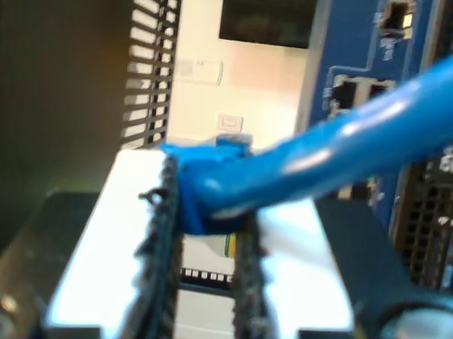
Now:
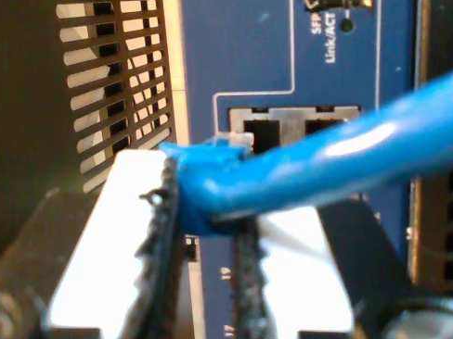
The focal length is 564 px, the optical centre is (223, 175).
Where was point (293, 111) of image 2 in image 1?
[366, 79]
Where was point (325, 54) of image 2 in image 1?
[385, 56]
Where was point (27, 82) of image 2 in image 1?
[110, 76]
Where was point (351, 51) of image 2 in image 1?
[396, 56]
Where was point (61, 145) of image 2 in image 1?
[116, 128]
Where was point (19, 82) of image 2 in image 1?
[107, 74]
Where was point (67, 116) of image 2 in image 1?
[122, 108]
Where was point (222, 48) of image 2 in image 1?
[339, 46]
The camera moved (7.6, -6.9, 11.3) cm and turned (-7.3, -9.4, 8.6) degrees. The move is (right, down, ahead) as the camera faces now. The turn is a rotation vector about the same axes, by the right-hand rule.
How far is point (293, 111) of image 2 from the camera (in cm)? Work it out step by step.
Same point in image 1: (366, 79)
Lens distortion: small
Corrected for the turn = (366, 79) rotated by (7.3, 9.4, -8.6) degrees = (453, -35)
Disparity in x = 453 - 293 = 160 px
Pixels from centre = 453 - 223 = 230 px
Depth = (focal length * move right - pixels from centre * move ahead) / disparity = (564 * 7.6 - 230 * 11.3) / 160 = (4286.4 - 2599) / 160 = 1687.4 / 160 = 10.5 cm
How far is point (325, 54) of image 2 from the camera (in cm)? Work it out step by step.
Same point in image 1: (385, 56)
Lens distortion: small
Corrected for the turn = (385, 56) rotated by (7.3, 9.4, -8.6) degrees = (472, -65)
Disparity in x = 472 - 325 = 147 px
Pixels from centre = 472 - 223 = 249 px
Depth = (focal length * move right - pixels from centre * move ahead) / disparity = (564 * 7.6 - 249 * 11.3) / 147 = (4286.4 - 2813.7) / 147 = 1472.7 / 147 = 10.0 cm
